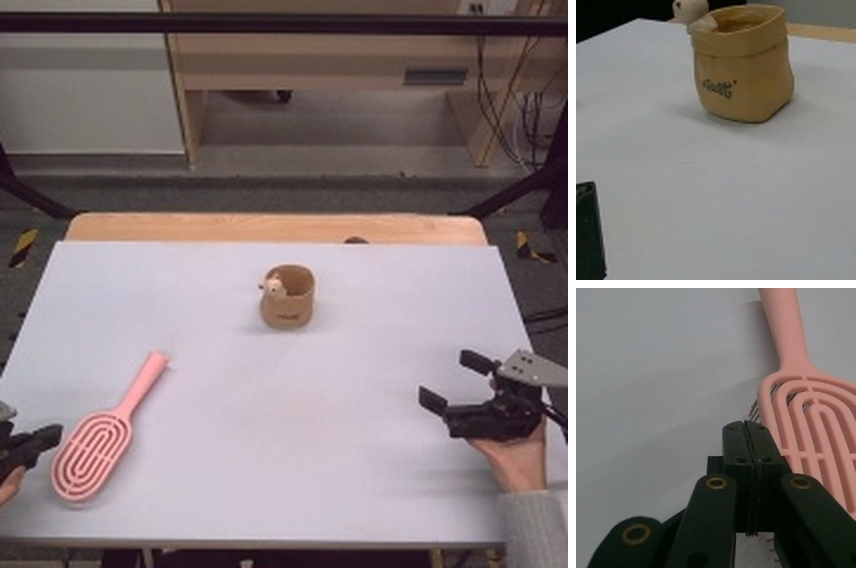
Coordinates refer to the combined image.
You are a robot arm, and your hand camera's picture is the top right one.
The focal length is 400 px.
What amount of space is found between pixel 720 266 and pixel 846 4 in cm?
149.6

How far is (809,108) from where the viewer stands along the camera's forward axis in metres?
0.329

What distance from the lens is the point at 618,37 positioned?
25.86 inches

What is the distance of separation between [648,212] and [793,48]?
0.930 ft

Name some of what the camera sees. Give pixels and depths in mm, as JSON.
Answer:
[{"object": "small tan pouch", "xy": [740, 62], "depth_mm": 299}]

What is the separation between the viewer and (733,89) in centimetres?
31.2

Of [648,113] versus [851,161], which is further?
[648,113]

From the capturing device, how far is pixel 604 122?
394 mm

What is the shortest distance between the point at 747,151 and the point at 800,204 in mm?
75

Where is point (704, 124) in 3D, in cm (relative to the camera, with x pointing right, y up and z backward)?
(-0.9, 1.3, -34.5)

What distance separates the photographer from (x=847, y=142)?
0.274 m

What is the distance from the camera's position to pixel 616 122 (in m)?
0.388

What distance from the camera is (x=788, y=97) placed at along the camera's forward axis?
33.2 cm

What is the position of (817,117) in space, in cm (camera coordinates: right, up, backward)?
(8.2, 1.8, -31.3)

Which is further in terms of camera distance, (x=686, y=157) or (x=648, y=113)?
(x=648, y=113)

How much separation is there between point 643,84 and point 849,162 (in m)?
0.272

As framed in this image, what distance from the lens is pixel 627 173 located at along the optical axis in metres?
0.307

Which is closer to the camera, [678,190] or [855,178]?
[855,178]
